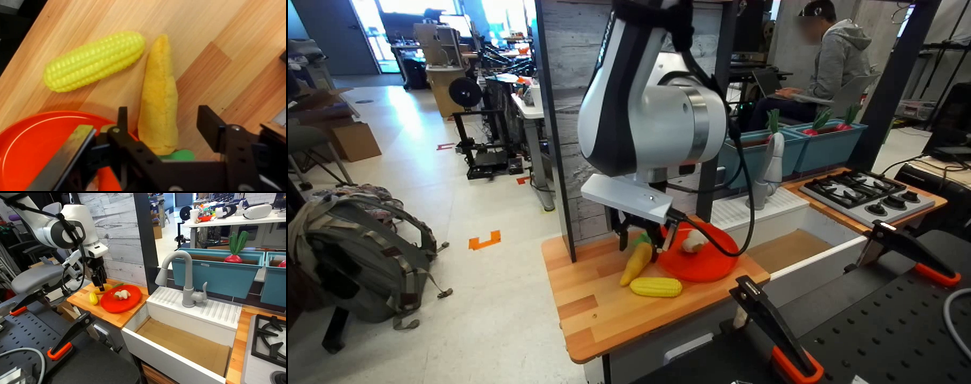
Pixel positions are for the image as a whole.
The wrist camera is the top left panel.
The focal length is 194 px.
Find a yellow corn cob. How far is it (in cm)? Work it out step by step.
Position in the image: (95, 62)
Endpoints: (43, 81), (145, 40)
Span in the image = sqrt((145 - 43)^2 + (81 - 40)^2) = 110 px
Actual span ≈ 9.0 cm
Distance = focal length * actual span / span in the image = 194 * 9.0 / 110 = 15.9 cm
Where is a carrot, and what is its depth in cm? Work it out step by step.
Position in the image: (160, 90)
Endpoints: (141, 95), (177, 94)
Span in the image = sqrt((177 - 141)^2 + (95 - 94)^2) = 36 px
Actual span ≈ 3.2 cm
Distance = focal length * actual span / span in the image = 194 * 3.2 / 36 = 17.2 cm
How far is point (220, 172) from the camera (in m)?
0.086
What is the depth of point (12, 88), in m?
0.190
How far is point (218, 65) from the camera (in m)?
0.187
